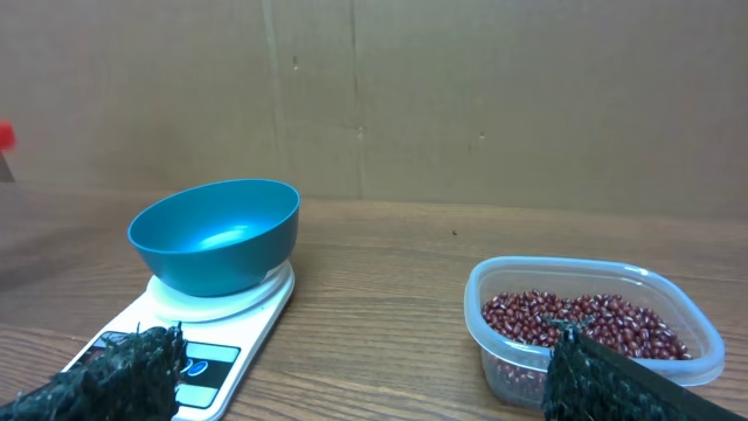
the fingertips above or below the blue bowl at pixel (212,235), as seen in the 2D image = Below.
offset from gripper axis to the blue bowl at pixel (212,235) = 19.1 cm left, then 14.5 cm down.
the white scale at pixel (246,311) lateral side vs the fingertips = Left.
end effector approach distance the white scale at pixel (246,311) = 21.4 cm.
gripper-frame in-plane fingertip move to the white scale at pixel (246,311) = 12.0 cm left, then 16.7 cm down.
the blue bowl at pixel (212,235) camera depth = 45.1 cm.
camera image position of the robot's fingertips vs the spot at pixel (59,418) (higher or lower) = Higher.
